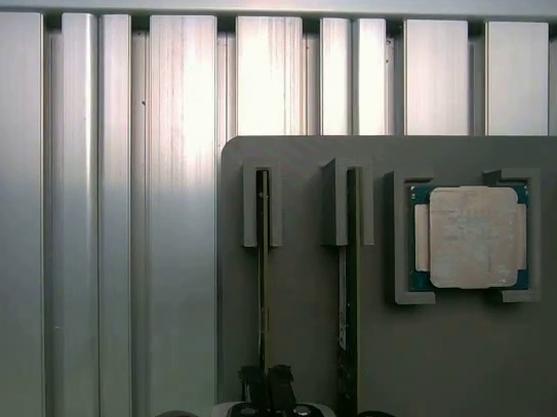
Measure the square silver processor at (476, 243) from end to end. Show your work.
Real size ≈ 4.3 cm
Opposite edges: (476, 186), (476, 288)
Size in the image = 288 - 186 = 102 px
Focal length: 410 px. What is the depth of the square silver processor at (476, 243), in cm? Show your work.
Depth = focal length · real size / size in the image = 410 · 4.3 / 102 = 17.3 cm
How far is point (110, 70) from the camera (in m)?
0.19
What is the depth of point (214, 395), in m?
0.19
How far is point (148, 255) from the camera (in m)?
0.19
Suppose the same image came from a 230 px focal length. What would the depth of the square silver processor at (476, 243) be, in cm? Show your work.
Depth = focal length · real size / size in the image = 230 · 4.3 / 102 = 9.7 cm
